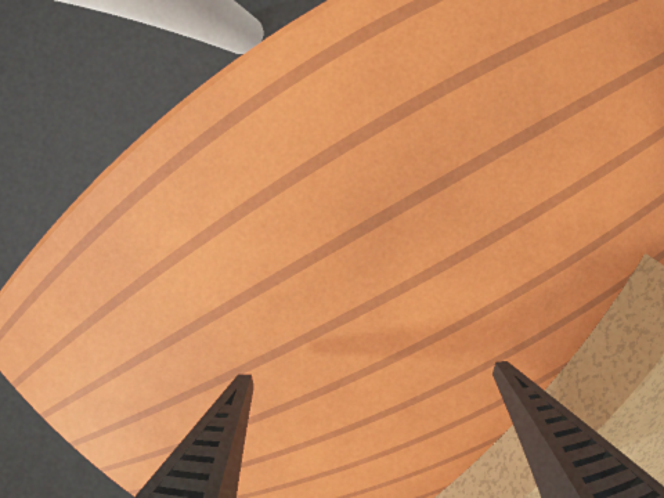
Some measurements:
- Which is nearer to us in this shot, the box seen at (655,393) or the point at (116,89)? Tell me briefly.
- I'd say the box seen at (655,393).
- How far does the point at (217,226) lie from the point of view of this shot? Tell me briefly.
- Looks like 3.6 inches.
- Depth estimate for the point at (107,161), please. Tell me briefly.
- 33.6 inches, roughly.
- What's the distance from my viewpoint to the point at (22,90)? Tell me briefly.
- About 30.4 inches from the camera.
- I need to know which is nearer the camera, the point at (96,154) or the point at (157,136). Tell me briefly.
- The point at (157,136) is nearer the lens.
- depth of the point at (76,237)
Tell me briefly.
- Estimated at 3.7 inches.
